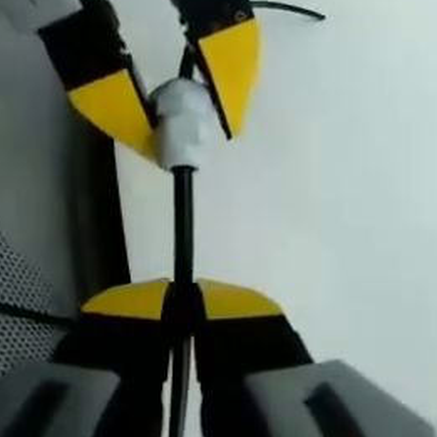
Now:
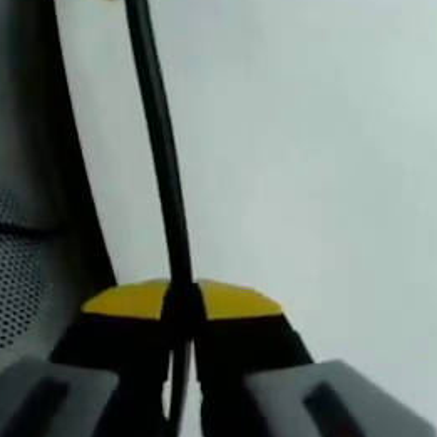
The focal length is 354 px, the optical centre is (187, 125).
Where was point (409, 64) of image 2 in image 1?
[423, 191]
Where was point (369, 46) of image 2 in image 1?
[387, 176]
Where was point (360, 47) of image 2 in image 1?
[379, 178]
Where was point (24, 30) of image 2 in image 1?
[74, 140]
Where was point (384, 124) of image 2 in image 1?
[392, 251]
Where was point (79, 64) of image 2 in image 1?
[124, 182]
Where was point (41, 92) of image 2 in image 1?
[86, 202]
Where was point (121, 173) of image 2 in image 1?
hidden
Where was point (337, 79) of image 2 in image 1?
[354, 210]
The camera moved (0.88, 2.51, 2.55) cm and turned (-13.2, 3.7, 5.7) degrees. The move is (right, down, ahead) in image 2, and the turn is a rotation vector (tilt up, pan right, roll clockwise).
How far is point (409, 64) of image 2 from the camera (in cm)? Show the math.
Same point in image 1: (423, 191)
Lens distortion: too large to triangulate
Depth ≈ 22.8 cm
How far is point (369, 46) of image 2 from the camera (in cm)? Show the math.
Same point in image 1: (387, 176)
Lens distortion: too large to triangulate
Depth ≈ 22.7 cm
